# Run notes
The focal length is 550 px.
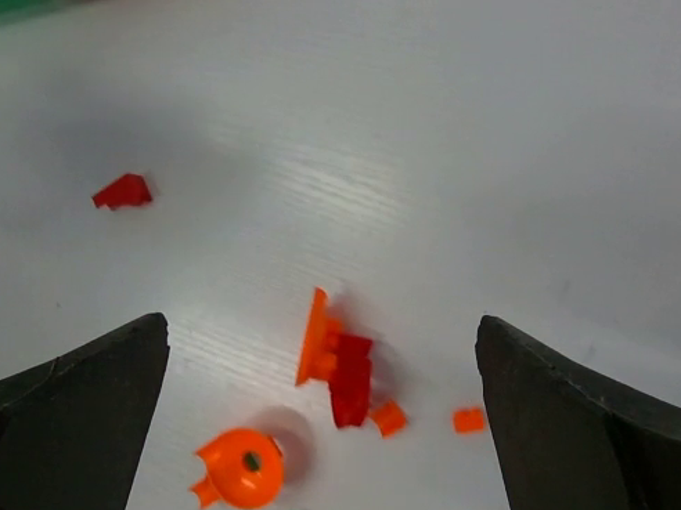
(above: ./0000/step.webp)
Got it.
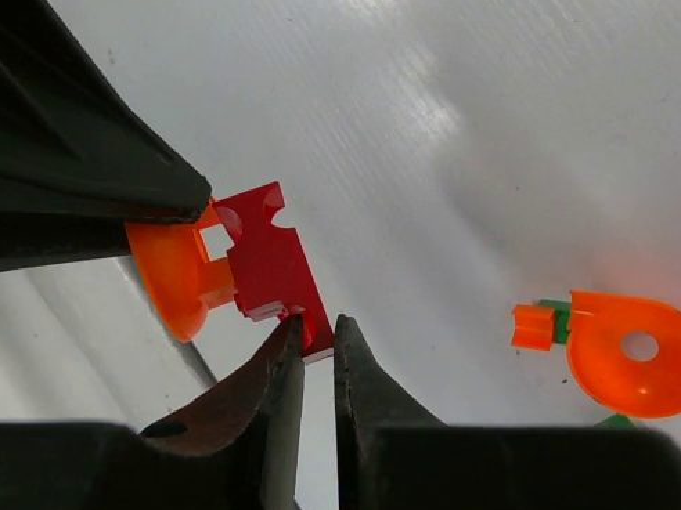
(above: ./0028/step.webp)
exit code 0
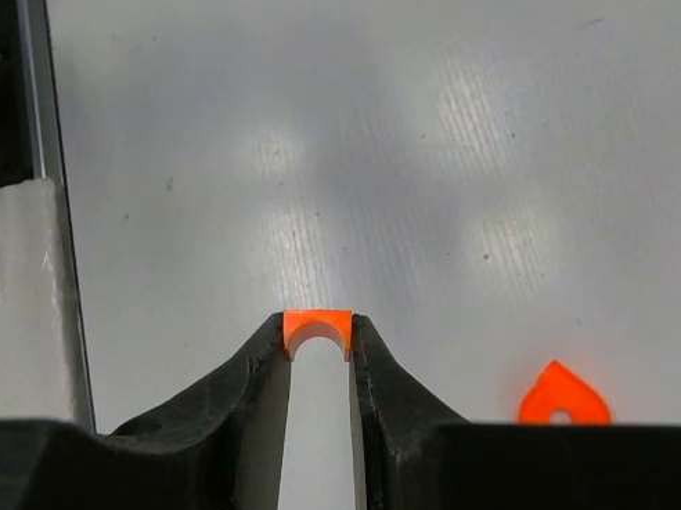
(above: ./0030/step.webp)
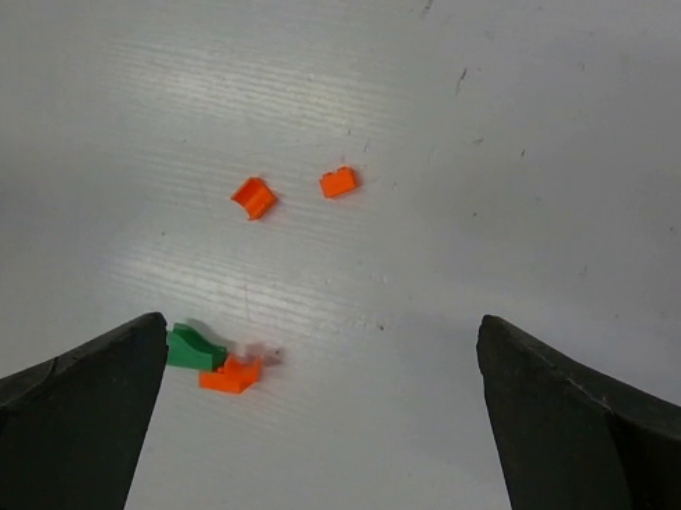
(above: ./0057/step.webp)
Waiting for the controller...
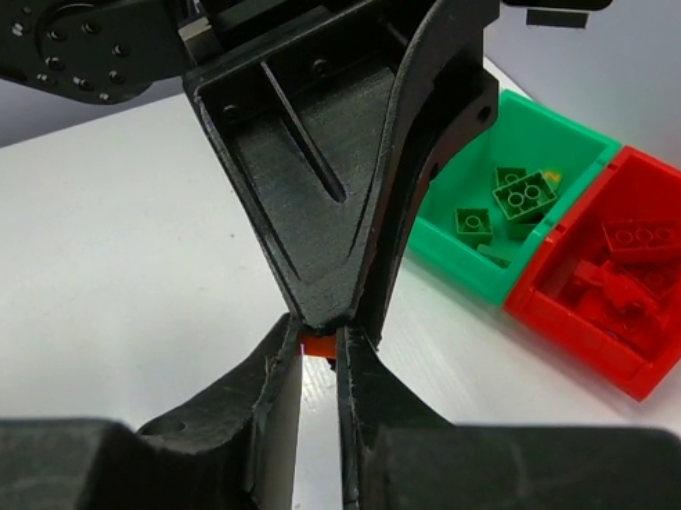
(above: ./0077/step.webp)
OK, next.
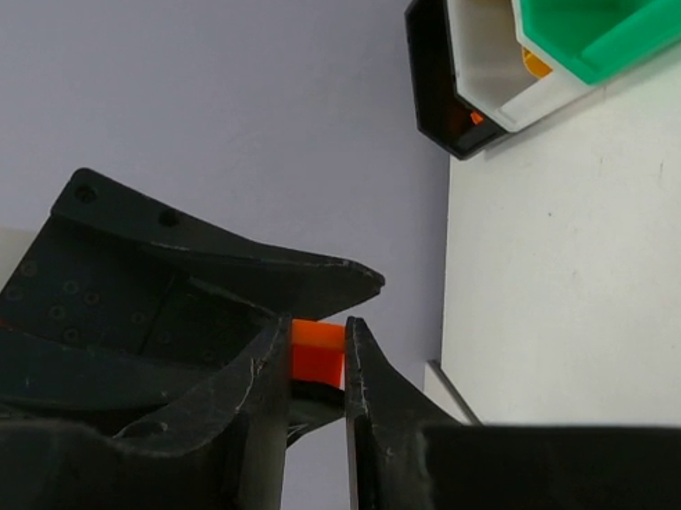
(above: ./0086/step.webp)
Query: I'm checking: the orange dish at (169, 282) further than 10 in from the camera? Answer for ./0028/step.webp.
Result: No.
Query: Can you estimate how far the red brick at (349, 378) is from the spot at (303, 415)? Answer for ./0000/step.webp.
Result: About 2.3 in.
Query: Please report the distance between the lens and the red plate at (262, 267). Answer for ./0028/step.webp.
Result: About 5.7 in.
